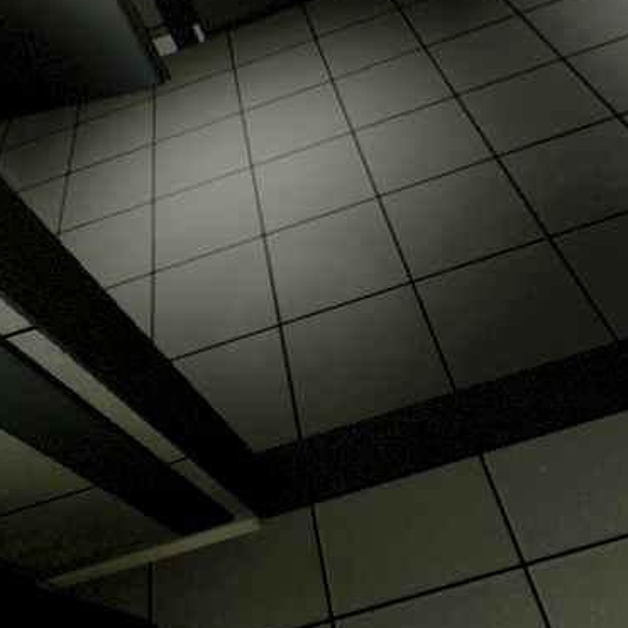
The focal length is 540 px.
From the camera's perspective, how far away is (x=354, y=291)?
1.98 metres

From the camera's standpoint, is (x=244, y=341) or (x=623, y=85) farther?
(x=623, y=85)

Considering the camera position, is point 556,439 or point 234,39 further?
point 234,39

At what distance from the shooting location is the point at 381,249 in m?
2.07

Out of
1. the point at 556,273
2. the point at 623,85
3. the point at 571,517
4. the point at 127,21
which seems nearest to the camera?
the point at 571,517

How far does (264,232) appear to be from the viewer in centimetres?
233

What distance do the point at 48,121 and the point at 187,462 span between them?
309cm

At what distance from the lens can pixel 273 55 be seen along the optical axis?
129 inches

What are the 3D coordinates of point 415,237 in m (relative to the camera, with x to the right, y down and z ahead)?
(0.39, -0.28, 2.06)

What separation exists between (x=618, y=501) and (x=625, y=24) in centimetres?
228

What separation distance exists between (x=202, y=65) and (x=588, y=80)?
7.24 ft

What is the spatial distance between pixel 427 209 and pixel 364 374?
2.55 ft

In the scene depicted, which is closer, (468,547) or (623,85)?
(468,547)

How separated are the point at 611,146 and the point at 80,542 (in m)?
2.25

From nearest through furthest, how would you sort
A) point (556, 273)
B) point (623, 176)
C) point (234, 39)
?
point (556, 273) → point (623, 176) → point (234, 39)

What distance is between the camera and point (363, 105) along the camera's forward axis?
2.71 meters

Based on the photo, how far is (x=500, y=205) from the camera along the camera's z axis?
2040 millimetres

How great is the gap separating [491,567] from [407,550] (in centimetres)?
22

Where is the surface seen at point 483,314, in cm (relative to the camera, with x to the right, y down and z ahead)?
(57, 1, 176)

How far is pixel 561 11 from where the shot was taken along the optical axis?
2.73 metres

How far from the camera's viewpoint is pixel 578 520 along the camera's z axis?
1.29 metres

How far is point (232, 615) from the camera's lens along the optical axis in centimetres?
140

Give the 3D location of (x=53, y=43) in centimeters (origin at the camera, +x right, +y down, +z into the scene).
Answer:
(-142, -148, 322)
